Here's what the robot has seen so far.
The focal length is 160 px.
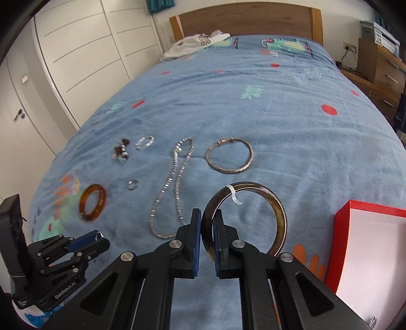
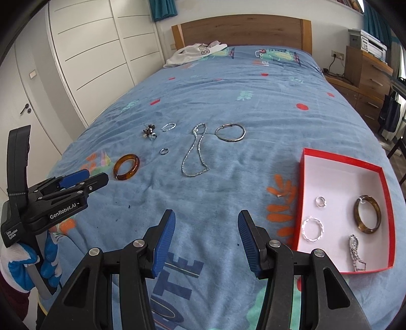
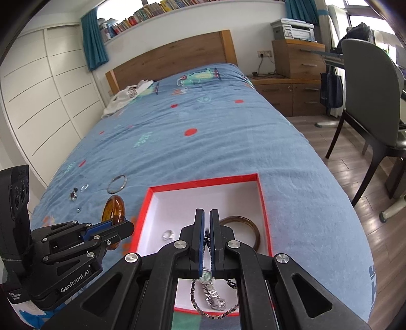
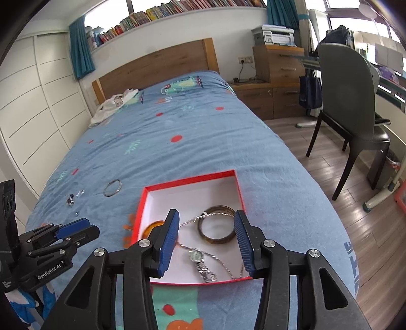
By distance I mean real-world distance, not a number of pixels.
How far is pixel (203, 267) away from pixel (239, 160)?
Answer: 26.5 centimetres
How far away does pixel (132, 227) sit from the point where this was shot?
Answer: 29.9 centimetres
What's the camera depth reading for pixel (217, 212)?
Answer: 29.0 centimetres
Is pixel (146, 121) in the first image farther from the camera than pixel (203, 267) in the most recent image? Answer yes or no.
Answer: Yes
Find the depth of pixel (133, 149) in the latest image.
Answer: 58.0 centimetres
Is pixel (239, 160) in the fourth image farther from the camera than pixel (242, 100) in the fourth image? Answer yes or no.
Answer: No
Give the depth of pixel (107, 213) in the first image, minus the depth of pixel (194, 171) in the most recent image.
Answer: -17.6 centimetres
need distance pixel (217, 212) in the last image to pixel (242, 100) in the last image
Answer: 145.4 centimetres
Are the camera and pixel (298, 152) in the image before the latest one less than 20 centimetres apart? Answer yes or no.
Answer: No
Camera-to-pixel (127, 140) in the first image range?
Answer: 31.4 centimetres
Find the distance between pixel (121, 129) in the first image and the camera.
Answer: 35.7 centimetres
